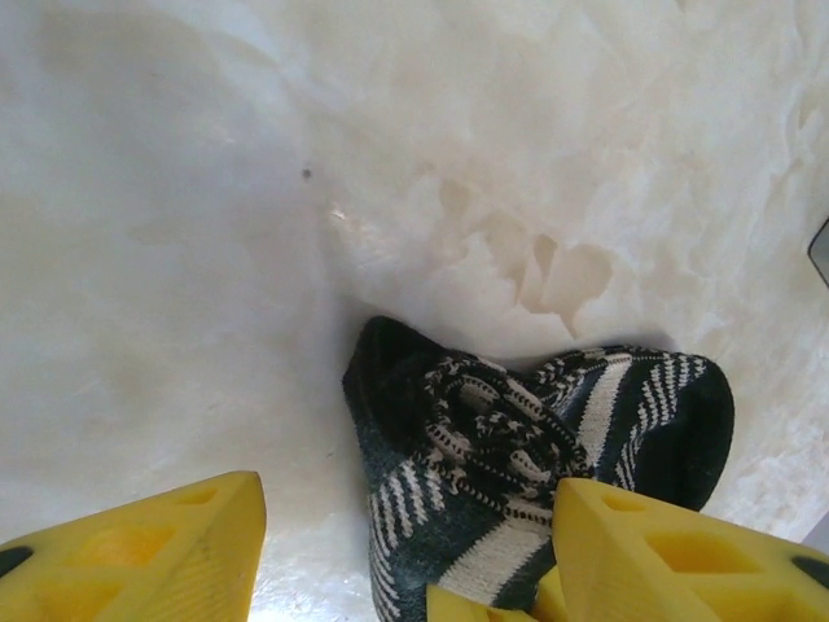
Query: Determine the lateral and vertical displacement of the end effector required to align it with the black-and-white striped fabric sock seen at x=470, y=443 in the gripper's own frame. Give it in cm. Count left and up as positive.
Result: [-1.2, +0.2]
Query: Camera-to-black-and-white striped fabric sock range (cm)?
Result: 10.5
